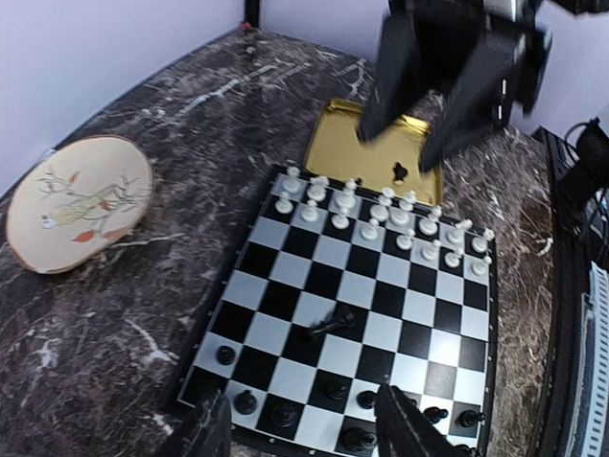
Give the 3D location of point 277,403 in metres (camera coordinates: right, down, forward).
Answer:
(-0.020, 0.136, 0.230)

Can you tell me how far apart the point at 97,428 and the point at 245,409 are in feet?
0.449

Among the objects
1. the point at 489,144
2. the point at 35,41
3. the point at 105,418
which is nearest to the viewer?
the point at 105,418

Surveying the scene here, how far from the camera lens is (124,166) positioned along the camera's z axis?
354 millimetres

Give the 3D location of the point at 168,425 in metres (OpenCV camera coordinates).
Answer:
(-0.111, 0.162, 0.220)

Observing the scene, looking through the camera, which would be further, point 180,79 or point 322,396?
point 180,79

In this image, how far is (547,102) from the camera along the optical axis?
529 mm

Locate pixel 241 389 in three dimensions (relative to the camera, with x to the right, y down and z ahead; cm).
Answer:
(-4.9, 12.6, 23.3)

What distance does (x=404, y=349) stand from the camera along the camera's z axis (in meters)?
0.265

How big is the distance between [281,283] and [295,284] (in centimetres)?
1.3

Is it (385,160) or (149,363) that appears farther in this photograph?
(385,160)

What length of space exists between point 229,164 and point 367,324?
0.247m

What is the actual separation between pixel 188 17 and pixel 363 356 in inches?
25.87

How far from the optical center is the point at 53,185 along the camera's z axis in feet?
1.083

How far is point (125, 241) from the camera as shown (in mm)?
312

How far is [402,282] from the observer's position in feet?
0.996

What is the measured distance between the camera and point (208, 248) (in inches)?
12.64

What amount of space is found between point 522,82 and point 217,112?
0.400 meters

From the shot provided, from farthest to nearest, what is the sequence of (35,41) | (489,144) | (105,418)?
(489,144), (35,41), (105,418)

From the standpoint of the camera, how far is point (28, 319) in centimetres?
24.5

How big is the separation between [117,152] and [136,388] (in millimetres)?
280

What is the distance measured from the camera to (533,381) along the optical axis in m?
0.266
